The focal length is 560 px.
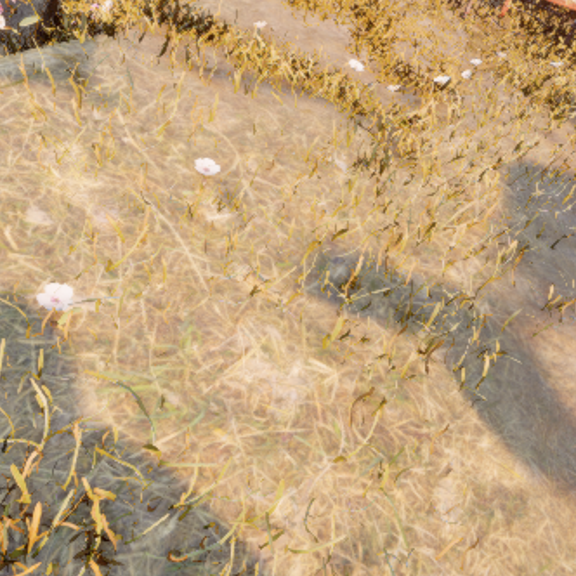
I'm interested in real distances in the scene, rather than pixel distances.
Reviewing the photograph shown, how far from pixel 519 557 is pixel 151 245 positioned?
344cm

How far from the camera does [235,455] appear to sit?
359 cm

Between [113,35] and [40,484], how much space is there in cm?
486

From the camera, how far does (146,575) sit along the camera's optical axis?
10.1ft

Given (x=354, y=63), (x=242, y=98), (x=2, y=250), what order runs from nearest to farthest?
(x=2, y=250) < (x=242, y=98) < (x=354, y=63)

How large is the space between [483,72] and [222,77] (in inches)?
206

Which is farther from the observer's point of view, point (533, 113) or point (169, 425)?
point (533, 113)

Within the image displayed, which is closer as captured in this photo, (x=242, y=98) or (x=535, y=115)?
(x=242, y=98)

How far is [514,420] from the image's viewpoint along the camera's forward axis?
4.43 m

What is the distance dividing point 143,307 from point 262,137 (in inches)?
101

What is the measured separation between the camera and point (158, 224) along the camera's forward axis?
4542 mm

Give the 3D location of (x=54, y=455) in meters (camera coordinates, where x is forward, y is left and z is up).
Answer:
(3.34, 1.29, -0.93)

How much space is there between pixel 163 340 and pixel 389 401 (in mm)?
1698

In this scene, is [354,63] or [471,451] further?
[354,63]

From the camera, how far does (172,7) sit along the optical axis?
25.0ft

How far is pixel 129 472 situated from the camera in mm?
3373

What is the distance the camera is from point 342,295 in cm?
464

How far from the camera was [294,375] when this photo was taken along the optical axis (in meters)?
4.07

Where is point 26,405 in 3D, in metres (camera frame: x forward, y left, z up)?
(3.47, 1.50, -0.67)

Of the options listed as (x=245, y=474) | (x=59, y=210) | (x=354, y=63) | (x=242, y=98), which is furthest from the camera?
(x=354, y=63)

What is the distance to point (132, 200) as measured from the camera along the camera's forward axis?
4699 millimetres

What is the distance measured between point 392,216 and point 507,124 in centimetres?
323

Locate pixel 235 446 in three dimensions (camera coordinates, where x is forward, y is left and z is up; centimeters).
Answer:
(362, 31, -99)
